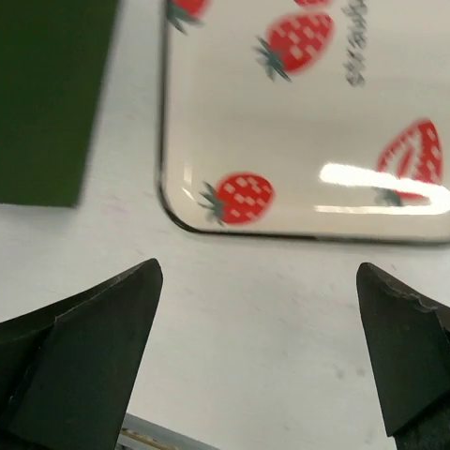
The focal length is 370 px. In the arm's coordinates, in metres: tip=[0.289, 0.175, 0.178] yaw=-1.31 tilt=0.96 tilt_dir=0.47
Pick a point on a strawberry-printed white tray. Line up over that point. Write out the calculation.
Strawberry-printed white tray: pixel (340, 119)
Spot straight below the gripper: (321, 258)
Offset right in the picture ≈ 0.017 m
Offset up in the picture ≈ 0.111 m
Picture right, in the arm's axes = (cos(yaw), sin(yaw)) = (cos(-1.31), sin(-1.31)) = (0.258, -0.966)
Picture up, in the arm's axes = (-sin(yaw), cos(yaw)) = (0.966, 0.258)
Move = offset right · picture right + offset up · picture up = 0.017 · (0.258, -0.966) + 0.111 · (0.966, 0.258) = (0.112, 0.012) m
New position = tip + move = (0.289, 0.175) + (0.112, 0.012) = (0.401, 0.187) m
Length of the move = √(0.112² + 0.012²) = 0.113 m
Lined up before the move (within 0.02 m)? 0.113 ≥ 0.02, so no
